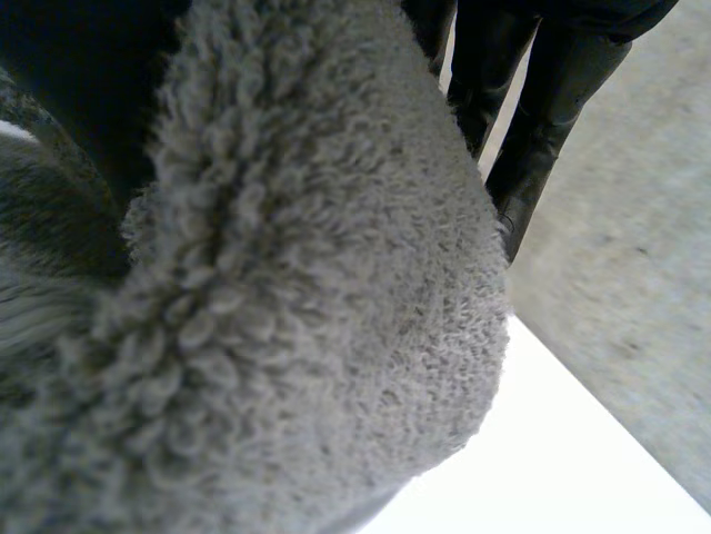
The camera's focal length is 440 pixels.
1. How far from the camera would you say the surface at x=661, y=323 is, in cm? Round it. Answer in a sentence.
Looking through the camera, the surface at x=661, y=323 is about 52 cm away.
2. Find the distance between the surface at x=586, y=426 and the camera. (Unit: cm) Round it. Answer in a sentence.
Looking through the camera, the surface at x=586, y=426 is about 41 cm away.
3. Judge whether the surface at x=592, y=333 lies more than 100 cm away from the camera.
nope
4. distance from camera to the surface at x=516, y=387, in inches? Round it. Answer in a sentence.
Relative to the camera, the surface at x=516, y=387 sits at a depth of 14 in.
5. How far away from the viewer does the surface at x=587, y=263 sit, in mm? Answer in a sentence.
In camera coordinates, the surface at x=587, y=263 has a depth of 564 mm.
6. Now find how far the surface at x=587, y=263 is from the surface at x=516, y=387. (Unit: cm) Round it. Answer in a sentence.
From the surface at x=516, y=387 to the surface at x=587, y=263 it is 29 cm.
